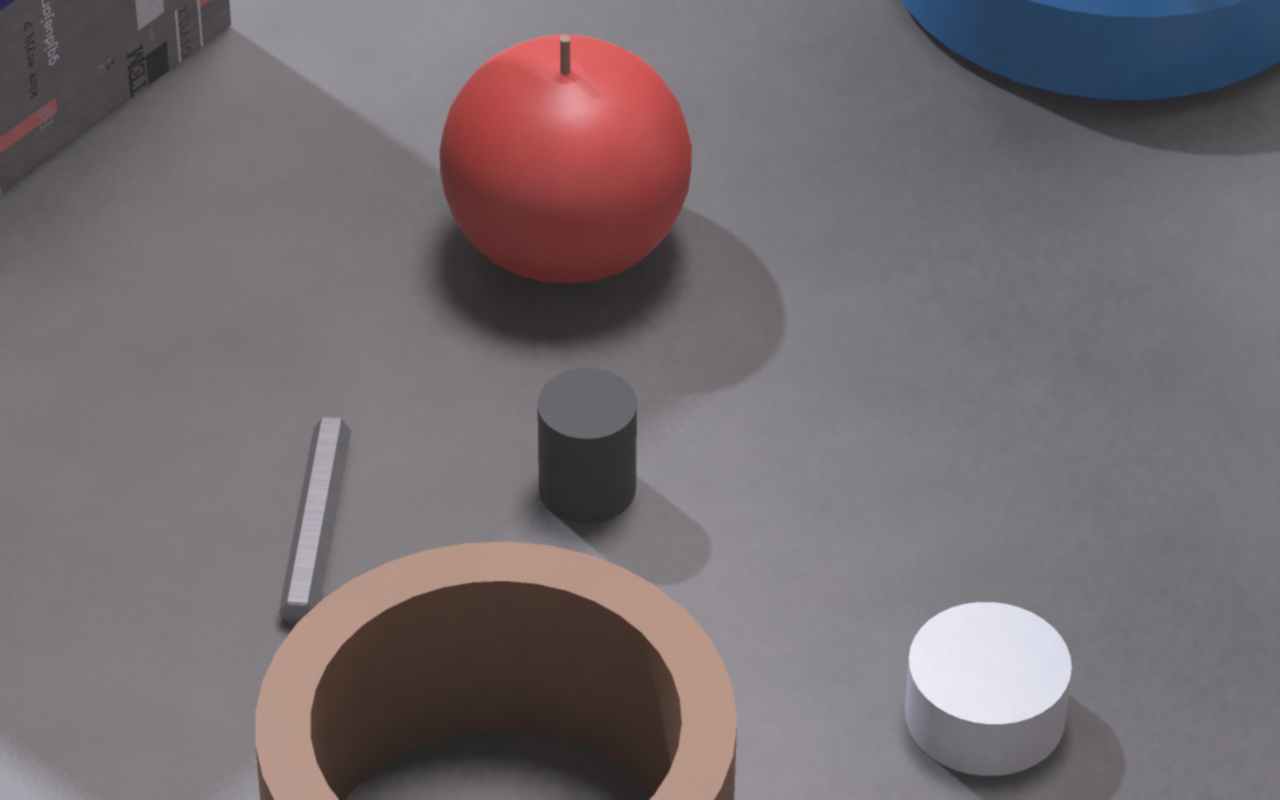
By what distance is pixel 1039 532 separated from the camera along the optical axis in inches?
40.31

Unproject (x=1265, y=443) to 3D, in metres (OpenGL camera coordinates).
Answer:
(0.145, -0.010, -1.044)

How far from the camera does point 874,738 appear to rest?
38.60 inches

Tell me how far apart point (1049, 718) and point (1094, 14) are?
0.701ft

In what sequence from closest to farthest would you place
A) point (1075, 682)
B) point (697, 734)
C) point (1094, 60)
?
point (697, 734), point (1075, 682), point (1094, 60)

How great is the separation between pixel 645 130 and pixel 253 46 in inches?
5.42

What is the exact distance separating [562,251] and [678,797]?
0.19 metres

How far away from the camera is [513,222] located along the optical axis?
41.25 inches

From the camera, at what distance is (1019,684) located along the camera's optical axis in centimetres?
96.9

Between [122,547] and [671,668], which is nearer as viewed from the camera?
[671,668]

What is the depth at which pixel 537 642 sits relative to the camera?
3.150ft

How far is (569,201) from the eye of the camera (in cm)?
104.2

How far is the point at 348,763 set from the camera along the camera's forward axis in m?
0.96

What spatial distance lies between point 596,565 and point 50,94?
0.743 feet

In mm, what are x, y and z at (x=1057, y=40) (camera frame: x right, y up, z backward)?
(103, 89, -1112)

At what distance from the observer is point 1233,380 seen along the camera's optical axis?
105.9 cm

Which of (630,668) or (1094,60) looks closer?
(630,668)

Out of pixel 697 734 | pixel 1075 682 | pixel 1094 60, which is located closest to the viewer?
pixel 697 734

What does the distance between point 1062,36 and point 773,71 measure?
2.94 inches

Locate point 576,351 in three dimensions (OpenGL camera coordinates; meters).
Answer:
(-0.015, 0.011, -1.064)

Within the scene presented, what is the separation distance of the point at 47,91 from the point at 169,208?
0.04 meters

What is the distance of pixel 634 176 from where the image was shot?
1.05 m

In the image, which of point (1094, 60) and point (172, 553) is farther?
point (1094, 60)
